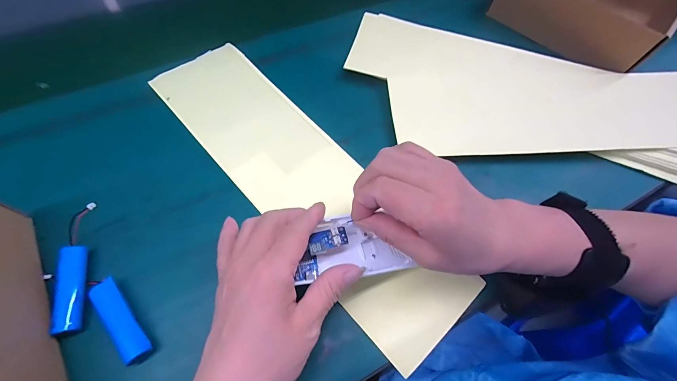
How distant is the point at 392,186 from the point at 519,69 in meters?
0.333

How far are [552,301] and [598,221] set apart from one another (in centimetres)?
7.3

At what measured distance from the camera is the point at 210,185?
314mm

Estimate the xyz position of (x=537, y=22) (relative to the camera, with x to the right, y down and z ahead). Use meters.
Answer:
(0.266, -0.225, 0.423)

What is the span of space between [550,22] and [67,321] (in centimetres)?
59.9

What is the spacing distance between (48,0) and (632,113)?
6.441ft

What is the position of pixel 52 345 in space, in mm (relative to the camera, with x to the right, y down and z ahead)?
(-210, 114, 232)

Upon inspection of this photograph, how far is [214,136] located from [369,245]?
0.665ft

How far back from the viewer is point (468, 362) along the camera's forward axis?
37.5 cm

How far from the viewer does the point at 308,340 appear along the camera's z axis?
18.8cm

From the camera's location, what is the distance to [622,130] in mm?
431

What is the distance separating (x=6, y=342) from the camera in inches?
7.80

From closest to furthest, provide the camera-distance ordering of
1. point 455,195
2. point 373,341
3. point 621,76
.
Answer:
1. point 455,195
2. point 373,341
3. point 621,76

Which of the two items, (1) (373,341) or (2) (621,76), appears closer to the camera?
(1) (373,341)

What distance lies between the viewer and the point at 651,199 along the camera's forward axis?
346 millimetres

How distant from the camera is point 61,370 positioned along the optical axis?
23.1 centimetres

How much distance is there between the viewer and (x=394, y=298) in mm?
284

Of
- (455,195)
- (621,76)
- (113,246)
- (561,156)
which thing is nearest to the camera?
(455,195)

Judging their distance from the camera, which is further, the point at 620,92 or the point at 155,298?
the point at 620,92

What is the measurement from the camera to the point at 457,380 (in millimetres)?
248

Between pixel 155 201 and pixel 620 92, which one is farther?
pixel 620 92

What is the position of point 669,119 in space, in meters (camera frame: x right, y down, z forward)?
(0.424, -0.091, 0.405)

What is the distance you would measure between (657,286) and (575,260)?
76 millimetres
